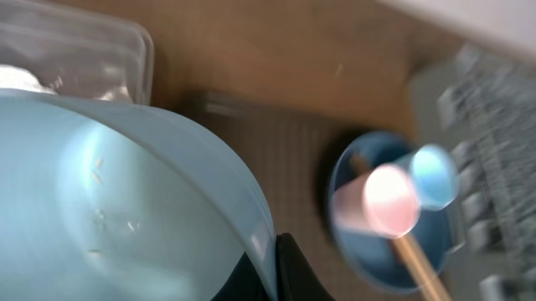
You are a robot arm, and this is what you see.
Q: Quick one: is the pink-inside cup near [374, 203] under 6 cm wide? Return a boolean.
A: false
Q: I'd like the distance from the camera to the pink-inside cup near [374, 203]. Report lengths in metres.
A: 0.293 m
